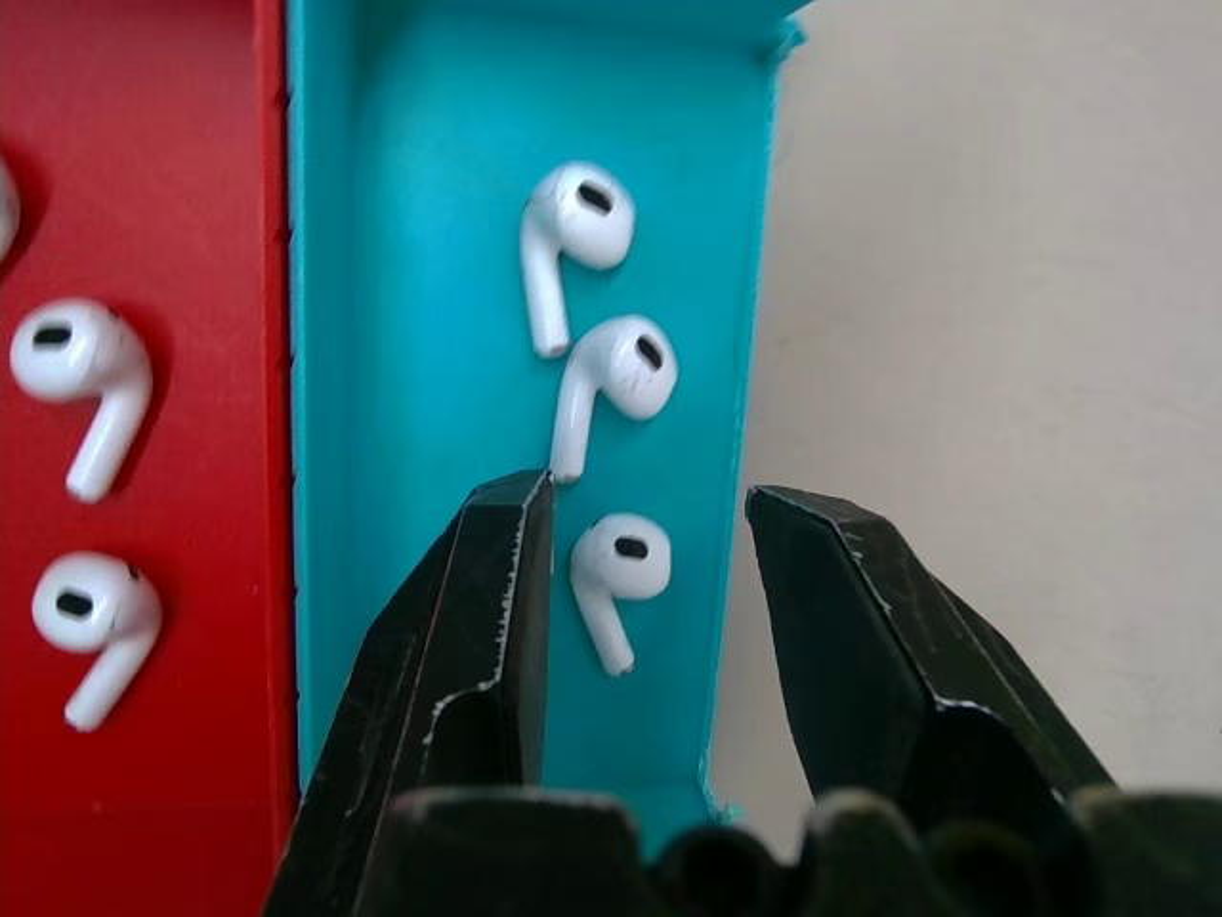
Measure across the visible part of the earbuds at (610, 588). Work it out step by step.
Real span ≈ 2.2 cm
Edges: (591, 635), (641, 519)
Span in pixels = √((641 − 591)² + (635 − 519)²) = 126 px
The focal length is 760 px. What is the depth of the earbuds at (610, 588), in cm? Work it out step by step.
Distance from the camera = focal length × real span / span in pixels = 760 × 2.2 / 126 = 13.3 cm
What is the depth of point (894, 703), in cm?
6.4
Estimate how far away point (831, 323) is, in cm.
13.5
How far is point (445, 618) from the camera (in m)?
0.066
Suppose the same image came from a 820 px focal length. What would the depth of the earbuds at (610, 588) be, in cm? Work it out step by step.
Distance from the camera = focal length × real span / span in pixels = 820 × 2.2 / 126 = 14.3 cm
